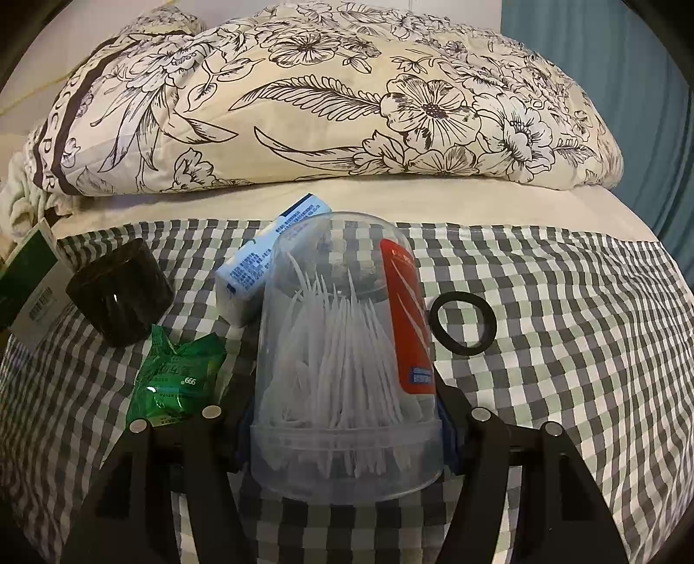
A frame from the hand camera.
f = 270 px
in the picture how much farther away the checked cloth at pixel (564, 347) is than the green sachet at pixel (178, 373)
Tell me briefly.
Around 2.2 cm deeper.

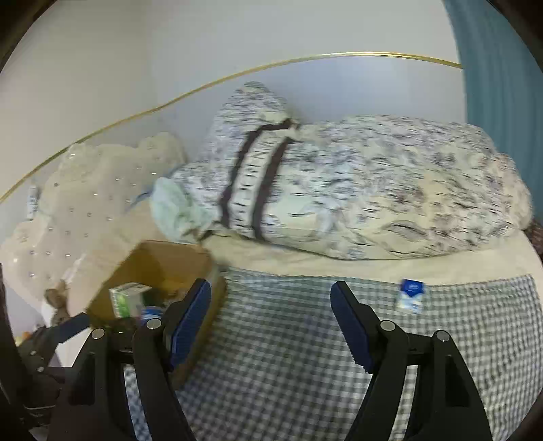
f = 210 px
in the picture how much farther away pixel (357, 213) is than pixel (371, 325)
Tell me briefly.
Around 36.5 cm deeper.

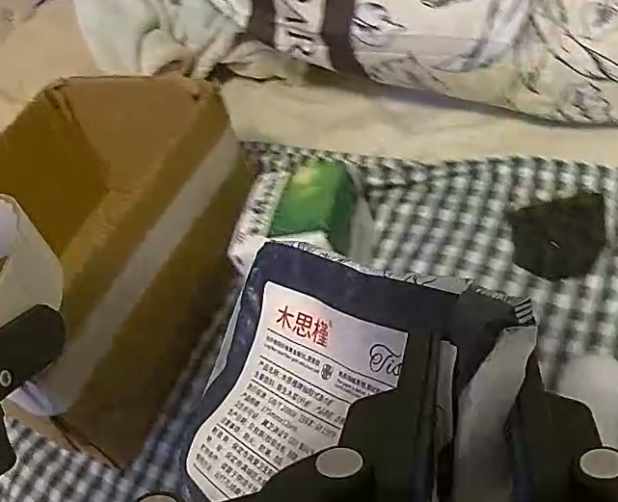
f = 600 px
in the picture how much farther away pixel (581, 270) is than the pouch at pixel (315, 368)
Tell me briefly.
Around 24.5 cm deeper.

